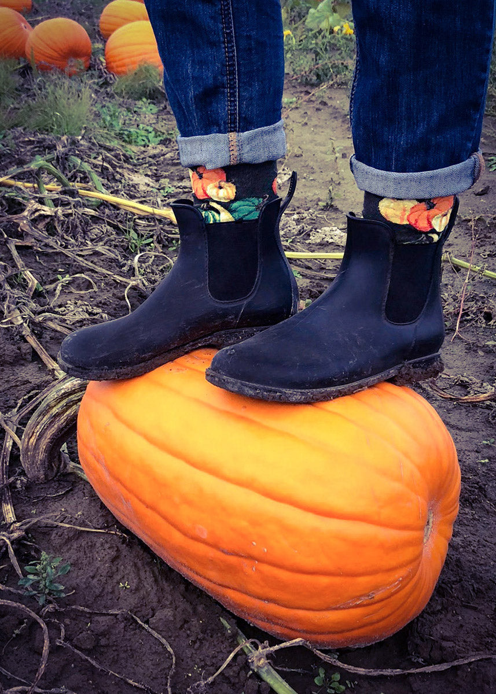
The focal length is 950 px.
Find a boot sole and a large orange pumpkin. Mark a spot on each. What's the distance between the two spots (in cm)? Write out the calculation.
Boot sole: pixel (335, 391), depth ≈ 109.3 cm
Large orange pumpkin: pixel (280, 497), depth ≈ 103.8 cm
Offset across the image ≈ 13.0 cm
Depth offset = 109.3 − 103.8 = 5.5 cm
Straight-line distance = √(offset across the image² + depth offset²) = √(13.0² + 5.5²) = 14.1 cm
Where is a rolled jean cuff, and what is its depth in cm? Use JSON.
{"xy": [419, 179], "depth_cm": 104.6}
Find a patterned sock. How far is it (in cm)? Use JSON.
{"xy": [410, 216], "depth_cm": 108.0}
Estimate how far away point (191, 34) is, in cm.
108.5
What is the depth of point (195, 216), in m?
1.166
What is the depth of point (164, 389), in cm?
116.3
